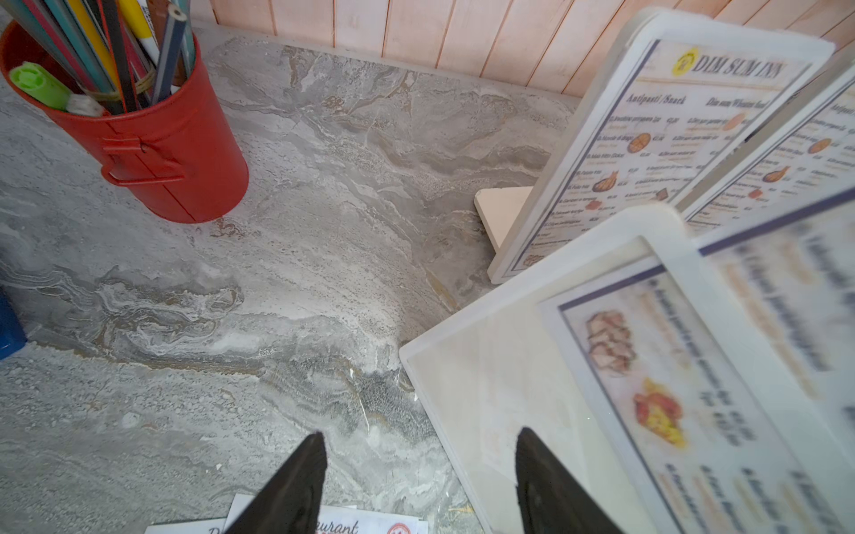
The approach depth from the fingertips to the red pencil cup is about 148 millimeters.
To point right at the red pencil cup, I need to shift 166 millimeters left and 65 millimeters up.
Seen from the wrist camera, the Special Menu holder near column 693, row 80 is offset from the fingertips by 163 millimeters right.
